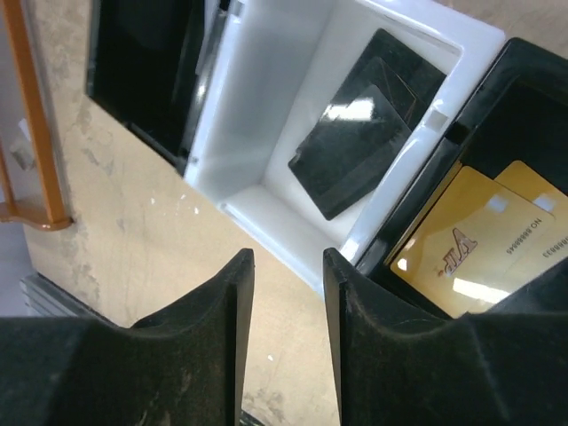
[request] In the camera's view, which way would the black card at pixel [364, 138] need to slide to line up with the gold cards at pixel [479, 253]: right or left?
[reply] right
[request] After a vertical cut through the gripper's center, which piece, left or right, should I keep to get rid of the gold cards at pixel [479, 253]?
[reply] left
